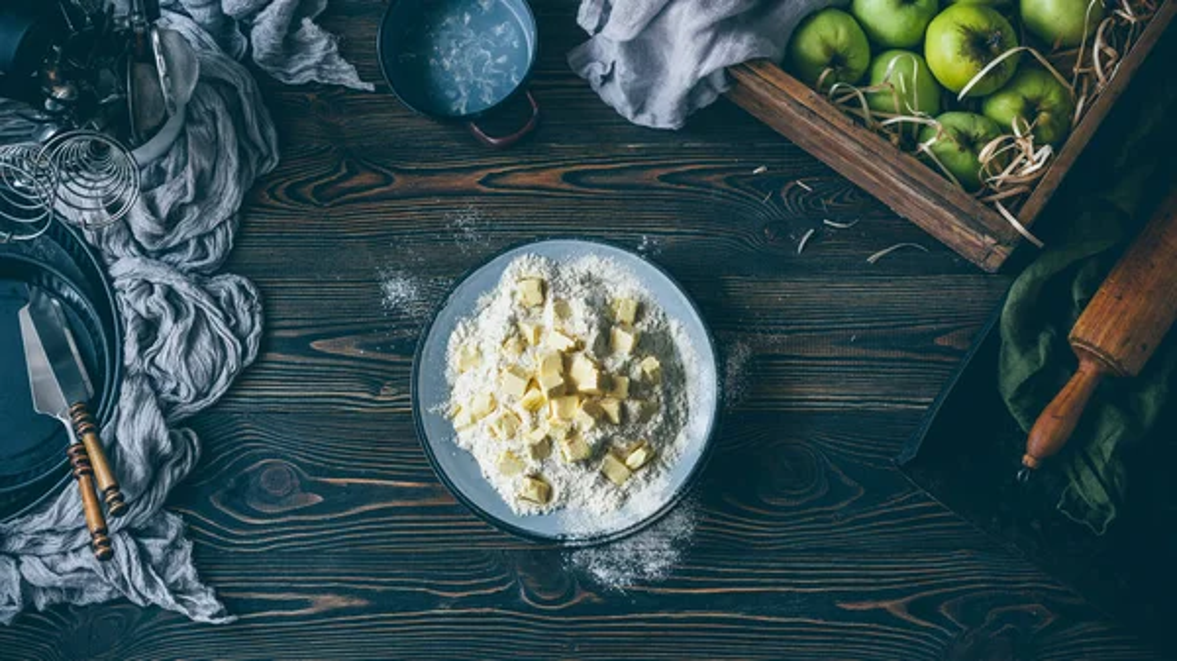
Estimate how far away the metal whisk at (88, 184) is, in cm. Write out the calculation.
Edge pixels: (38, 167), (139, 168)
True size: about 13.6 cm
Size in pixels = sqrt((139 - 38)^2 + (168 - 167)^2) = 101 px
Focal length: about 920 px
Depth = focal length * true size / size in pixels = 920 * 13.6 / 101 = 123.9 cm
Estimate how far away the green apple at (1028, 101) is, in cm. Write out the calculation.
Edge pixels: (1004, 86), (1068, 134)
True size: about 10.5 cm
Size in pixels = sqrt((1068 - 1004)^2 + (134 - 86)^2) = 80 px
Depth = focal length * true size / size in pixels = 920 * 10.5 / 80 = 120.8 cm
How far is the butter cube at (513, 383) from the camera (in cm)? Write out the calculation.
Edge pixels: (515, 364), (515, 398)
True size: about 4.4 cm
Size in pixels = 398 - 364 = 34 px
Depth = focal length * true size / size in pixels = 920 * 4.4 / 34 = 119.1 cm
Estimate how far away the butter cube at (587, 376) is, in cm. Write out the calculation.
Edge pixels: (582, 353), (582, 393)
True size: about 5.2 cm
Size in pixels = 393 - 353 = 40 px
Depth = focal length * true size / size in pixels = 920 * 5.2 / 40 = 119.6 cm
